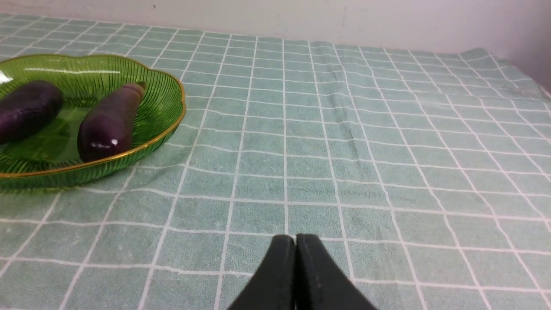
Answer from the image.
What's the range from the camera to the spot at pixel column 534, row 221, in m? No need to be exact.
Around 0.36 metres.
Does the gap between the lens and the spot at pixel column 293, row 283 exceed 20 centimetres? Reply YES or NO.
NO.
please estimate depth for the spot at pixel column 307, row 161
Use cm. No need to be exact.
Around 41 centimetres.
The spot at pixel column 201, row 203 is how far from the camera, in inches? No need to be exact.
Around 13 inches.
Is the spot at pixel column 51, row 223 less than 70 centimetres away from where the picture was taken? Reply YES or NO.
YES.
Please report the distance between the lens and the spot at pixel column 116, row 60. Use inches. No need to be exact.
Around 19 inches.
